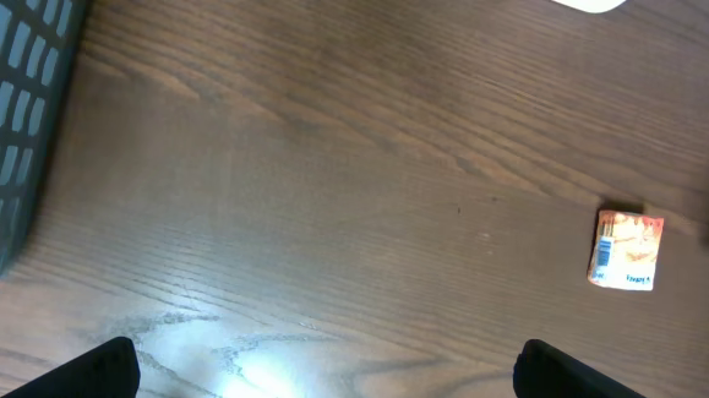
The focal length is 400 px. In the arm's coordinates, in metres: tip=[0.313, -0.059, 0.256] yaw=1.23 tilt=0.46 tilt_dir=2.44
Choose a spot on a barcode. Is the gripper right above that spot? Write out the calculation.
Barcode: at (605, 245)
Where the gripper would land: (269, 249)
Gap right in the picture: about 0.332 m
Gap up in the picture: about 0.005 m
Picture right, in the arm's axes = (cos(yaw), sin(yaw)) = (cos(1.23), sin(1.23)) = (0.334, 0.942)
Picture up, in the arm's axes = (-sin(yaw), cos(yaw)) = (-0.942, 0.334)
Move = gap right * picture right + gap up * picture up = 0.332 * (0.334, 0.942) + 0.005 * (-0.942, 0.334) = (0.106, 0.314) m
Target = tip + move = (0.313, -0.059) + (0.106, 0.314) = (0.419, 0.255) m
Distance to move = sqrt(0.106^2 + 0.314^2) = 0.331 m
Lined up (within 0.02 m)? 0.331 >= 0.02, so no
